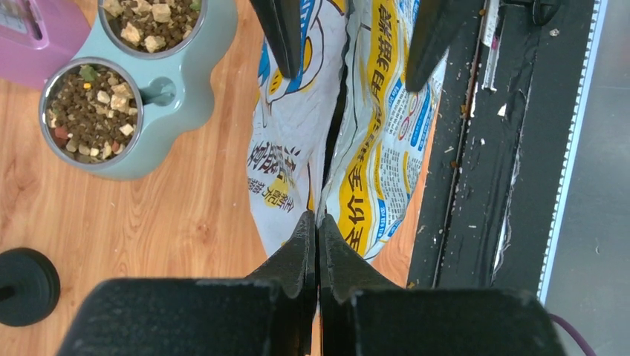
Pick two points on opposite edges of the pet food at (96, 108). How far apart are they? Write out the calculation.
True span ≈ 11.8 cm
Opposite edges: (58, 147), (125, 80)
Span in pixels = √((125 - 58)² + (147 - 80)²) = 95 px
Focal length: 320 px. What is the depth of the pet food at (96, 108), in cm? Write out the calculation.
Depth = focal length · true span / span in pixels = 320 · 11.8 / 95 = 39.7 cm
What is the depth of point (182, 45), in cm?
36.6
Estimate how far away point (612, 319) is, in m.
0.382
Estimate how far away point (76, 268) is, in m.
0.449
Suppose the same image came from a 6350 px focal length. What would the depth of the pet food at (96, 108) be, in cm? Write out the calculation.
Depth = focal length · true span / span in pixels = 6350 · 11.8 / 95 = 788.7 cm
